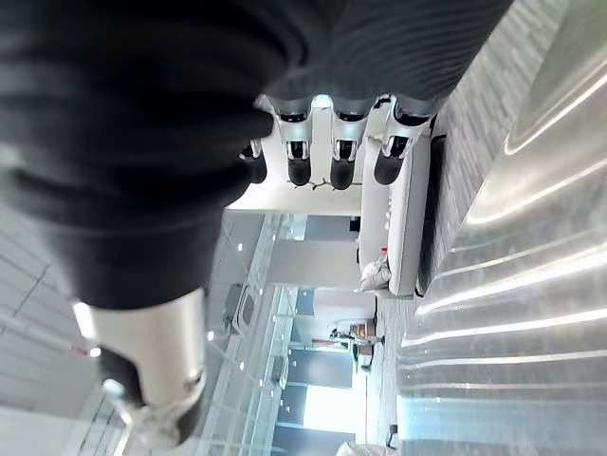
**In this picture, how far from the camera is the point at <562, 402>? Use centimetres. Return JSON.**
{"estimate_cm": 12.6}

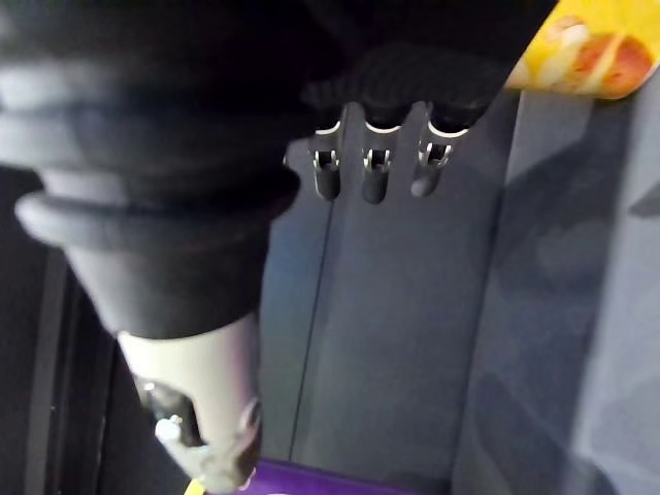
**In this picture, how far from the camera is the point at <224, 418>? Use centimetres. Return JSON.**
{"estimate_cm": 7.6}

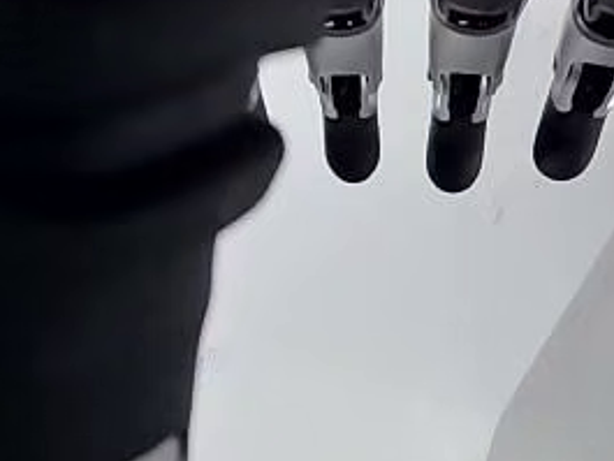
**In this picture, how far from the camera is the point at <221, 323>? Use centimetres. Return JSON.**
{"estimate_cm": 71.5}

